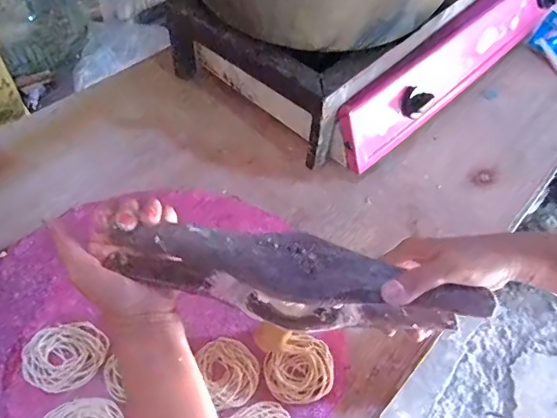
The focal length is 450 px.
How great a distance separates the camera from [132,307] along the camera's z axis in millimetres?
390

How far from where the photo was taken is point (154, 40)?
872 mm

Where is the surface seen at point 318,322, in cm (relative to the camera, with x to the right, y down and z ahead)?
(3.6, 10.2, 40.7)

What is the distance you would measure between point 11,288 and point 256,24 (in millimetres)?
434

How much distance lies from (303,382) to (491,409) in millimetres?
1198

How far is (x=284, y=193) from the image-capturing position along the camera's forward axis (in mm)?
641

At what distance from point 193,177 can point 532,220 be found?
5.296ft

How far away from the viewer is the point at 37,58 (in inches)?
34.54

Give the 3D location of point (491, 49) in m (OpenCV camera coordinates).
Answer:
(0.393, -0.293, 0.838)

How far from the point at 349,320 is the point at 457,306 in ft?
0.313

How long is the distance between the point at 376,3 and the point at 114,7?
23.22 inches

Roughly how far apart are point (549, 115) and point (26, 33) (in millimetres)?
955

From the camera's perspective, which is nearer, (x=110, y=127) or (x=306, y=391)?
(x=306, y=391)

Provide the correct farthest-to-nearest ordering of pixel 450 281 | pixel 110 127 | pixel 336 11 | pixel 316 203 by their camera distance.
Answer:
pixel 110 127 > pixel 316 203 > pixel 336 11 > pixel 450 281

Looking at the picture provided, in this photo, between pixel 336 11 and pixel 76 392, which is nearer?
pixel 76 392

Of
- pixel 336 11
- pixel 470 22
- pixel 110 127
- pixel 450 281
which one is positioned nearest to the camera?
pixel 450 281

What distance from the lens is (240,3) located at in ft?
1.836

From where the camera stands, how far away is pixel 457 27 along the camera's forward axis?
790 mm

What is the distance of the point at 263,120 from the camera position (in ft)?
2.398

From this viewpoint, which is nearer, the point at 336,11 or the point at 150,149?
the point at 336,11

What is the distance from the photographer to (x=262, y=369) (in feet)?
1.581

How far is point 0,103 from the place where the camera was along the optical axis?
718 mm

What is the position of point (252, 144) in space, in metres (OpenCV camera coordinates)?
(-0.041, -0.101, 0.711)
